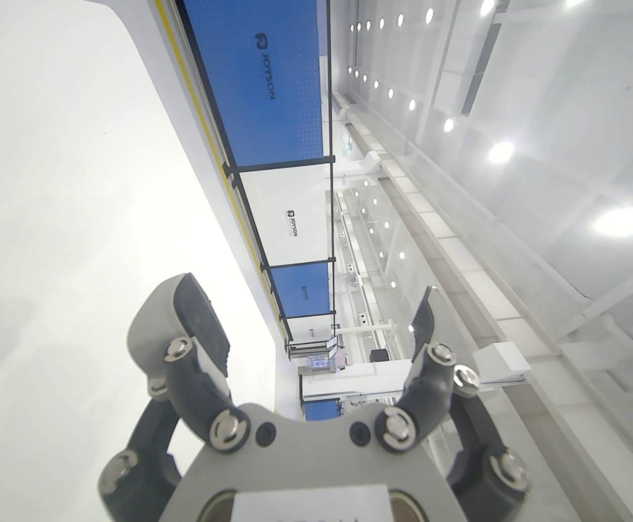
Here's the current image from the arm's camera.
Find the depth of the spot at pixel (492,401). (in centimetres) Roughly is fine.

Around 294 centimetres

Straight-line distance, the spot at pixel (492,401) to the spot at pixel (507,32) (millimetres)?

Around 4727 millimetres

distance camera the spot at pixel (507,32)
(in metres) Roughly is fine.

Around 2.59 metres

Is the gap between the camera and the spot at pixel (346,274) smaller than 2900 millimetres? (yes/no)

No

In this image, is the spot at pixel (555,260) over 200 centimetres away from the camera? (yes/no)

Yes

